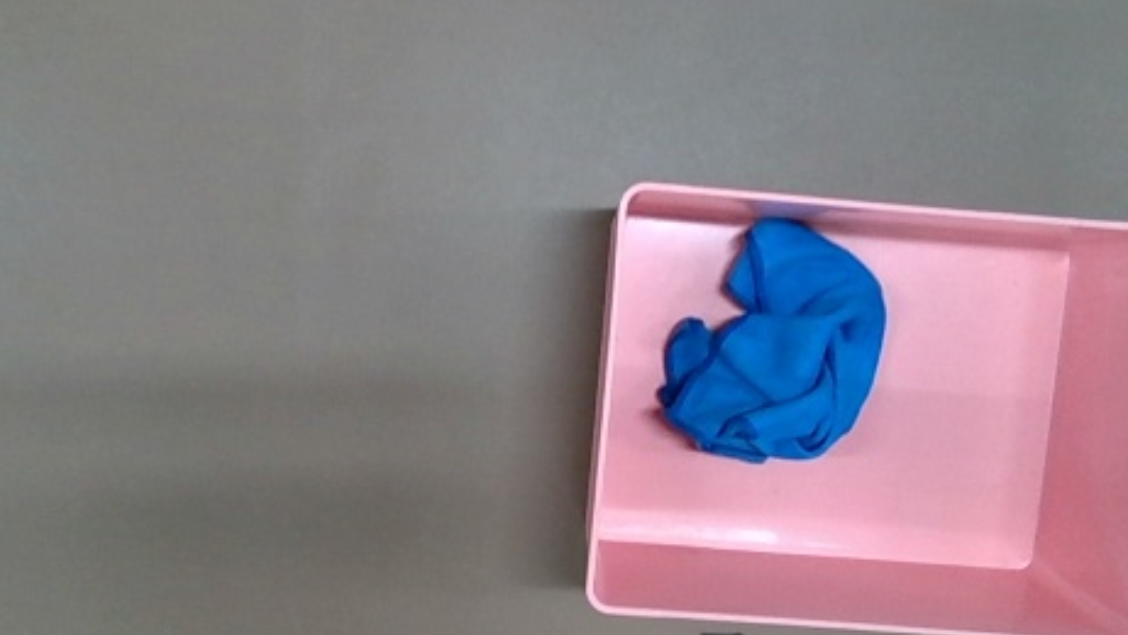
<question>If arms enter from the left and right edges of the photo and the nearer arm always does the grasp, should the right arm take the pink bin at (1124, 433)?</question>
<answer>yes</answer>
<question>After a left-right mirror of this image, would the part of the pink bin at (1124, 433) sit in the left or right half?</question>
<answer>left</answer>
